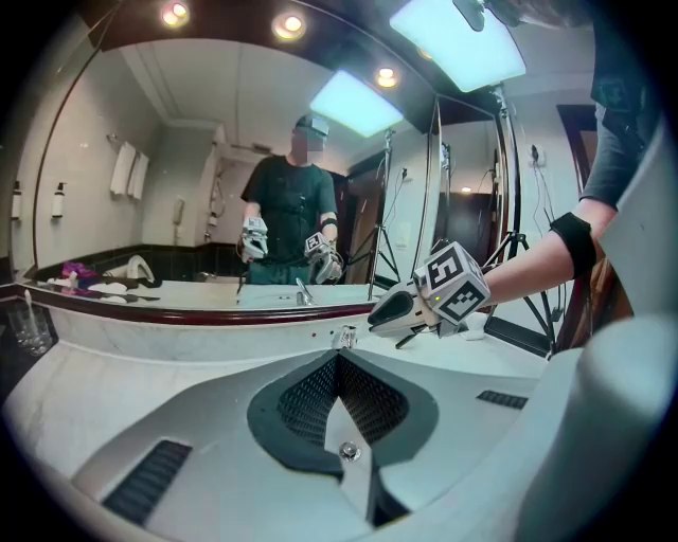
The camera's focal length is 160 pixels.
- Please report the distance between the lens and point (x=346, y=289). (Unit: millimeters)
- 1054 mm
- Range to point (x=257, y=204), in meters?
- 0.771 m
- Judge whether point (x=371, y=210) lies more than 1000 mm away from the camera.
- yep
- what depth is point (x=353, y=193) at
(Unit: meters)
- 1.847 m
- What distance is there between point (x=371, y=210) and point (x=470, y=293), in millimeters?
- 1751 mm
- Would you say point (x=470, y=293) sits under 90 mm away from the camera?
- nope
